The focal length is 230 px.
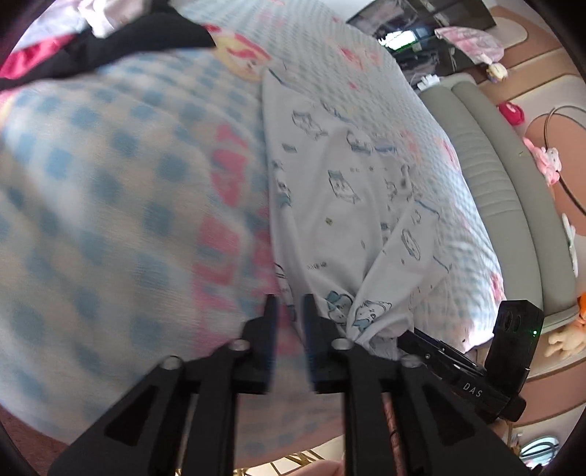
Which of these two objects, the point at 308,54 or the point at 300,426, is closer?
the point at 300,426

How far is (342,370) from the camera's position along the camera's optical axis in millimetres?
66

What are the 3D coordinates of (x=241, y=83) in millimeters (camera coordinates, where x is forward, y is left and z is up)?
(179, 45, 157)

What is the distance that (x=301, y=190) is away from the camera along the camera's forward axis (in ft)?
0.552

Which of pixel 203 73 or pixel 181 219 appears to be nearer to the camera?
pixel 181 219

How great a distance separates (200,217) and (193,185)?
0.018 m

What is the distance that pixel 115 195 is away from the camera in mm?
79

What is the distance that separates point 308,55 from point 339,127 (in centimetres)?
25.0

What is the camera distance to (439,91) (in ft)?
3.130

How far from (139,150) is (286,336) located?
13.2cm

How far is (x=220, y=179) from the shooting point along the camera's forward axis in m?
0.126

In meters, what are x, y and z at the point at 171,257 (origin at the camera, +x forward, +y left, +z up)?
(0.097, 0.055, -0.007)

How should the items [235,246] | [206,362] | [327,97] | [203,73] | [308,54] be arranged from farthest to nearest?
1. [308,54]
2. [327,97]
3. [203,73]
4. [235,246]
5. [206,362]

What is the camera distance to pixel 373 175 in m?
0.257

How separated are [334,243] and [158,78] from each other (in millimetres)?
189

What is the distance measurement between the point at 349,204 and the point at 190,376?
18.4cm

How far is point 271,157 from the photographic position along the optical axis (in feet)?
0.521

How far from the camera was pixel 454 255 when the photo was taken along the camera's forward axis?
0.415 meters

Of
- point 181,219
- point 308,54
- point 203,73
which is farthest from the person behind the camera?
point 308,54

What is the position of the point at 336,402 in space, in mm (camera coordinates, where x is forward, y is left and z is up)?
(143, -38, -126)

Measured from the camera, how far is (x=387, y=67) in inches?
29.38

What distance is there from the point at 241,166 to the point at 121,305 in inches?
4.26

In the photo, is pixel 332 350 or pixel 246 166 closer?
pixel 332 350
